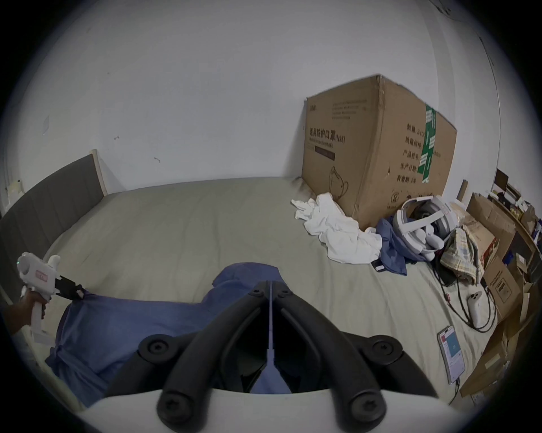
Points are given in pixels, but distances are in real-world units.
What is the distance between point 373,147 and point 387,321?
16.34 inches

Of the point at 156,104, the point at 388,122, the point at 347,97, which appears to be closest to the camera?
the point at 388,122

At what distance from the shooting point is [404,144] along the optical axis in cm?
32.7

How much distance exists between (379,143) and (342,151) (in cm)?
16.8

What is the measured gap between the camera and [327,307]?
27.1 centimetres

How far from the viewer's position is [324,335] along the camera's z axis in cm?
5.2

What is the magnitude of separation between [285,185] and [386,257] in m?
0.60

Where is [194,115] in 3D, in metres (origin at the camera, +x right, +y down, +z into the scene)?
(-0.437, -0.580, 0.727)

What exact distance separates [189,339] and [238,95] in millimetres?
989

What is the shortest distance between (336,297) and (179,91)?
115.7 centimetres

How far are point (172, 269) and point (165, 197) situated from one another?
52.1 centimetres

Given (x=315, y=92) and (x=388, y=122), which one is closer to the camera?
(x=388, y=122)

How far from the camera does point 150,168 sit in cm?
83.2

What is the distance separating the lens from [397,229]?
367 millimetres

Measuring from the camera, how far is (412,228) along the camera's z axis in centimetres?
34.7

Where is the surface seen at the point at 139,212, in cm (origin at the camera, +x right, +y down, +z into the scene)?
(-60.3, -2.2, 57.4)

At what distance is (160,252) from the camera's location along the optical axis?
1.253 feet

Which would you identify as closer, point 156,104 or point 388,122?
point 388,122

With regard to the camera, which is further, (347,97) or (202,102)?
(202,102)

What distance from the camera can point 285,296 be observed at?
0.286 ft

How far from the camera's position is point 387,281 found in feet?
1.02

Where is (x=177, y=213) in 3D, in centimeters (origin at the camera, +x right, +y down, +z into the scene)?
(-37.0, -1.5, 56.8)

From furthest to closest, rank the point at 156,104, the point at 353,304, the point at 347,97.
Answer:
the point at 156,104 → the point at 347,97 → the point at 353,304
